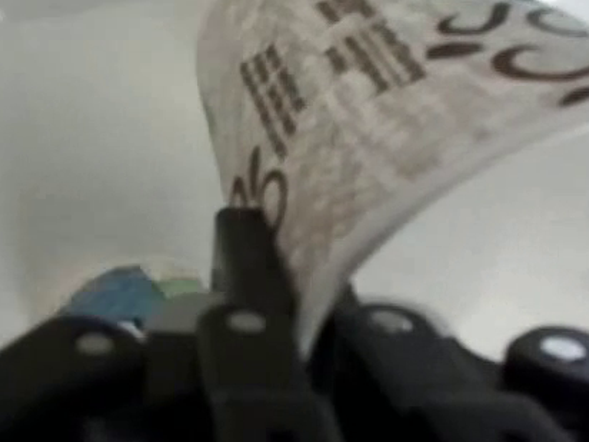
Operator: Need to know the nearer one: the surface at [379, 198] or the surface at [545, 282]. Reply in plain English.
Robot: Looks like the surface at [379, 198].
Operator: Give the depth of the surface at [563, 39] relative to the camera. Reply in plain English.
Robot: Maybe 15.2 centimetres.
Operator: Find the depth of the surface at [366, 366]. Reply in plain English.
Robot: Close to 12.6 centimetres.
Operator: Is the surface at [56, 289] further away from the camera than the surface at [285, 55]? (Y/N)
Robot: Y
Operator: Give the depth of the surface at [378, 163] relative to the camera. Reply in plain English.
Robot: Estimated at 13.8 centimetres.
Operator: Give the 3D distance separating the surface at [379, 198] and the surface at [285, 55]. Reply in plain English.
Robot: I'd say 4.3 centimetres.
Operator: what is distance between the surface at [563, 39] and the surface at [56, 289]
Reply in plain English.
Robot: About 17.9 centimetres.
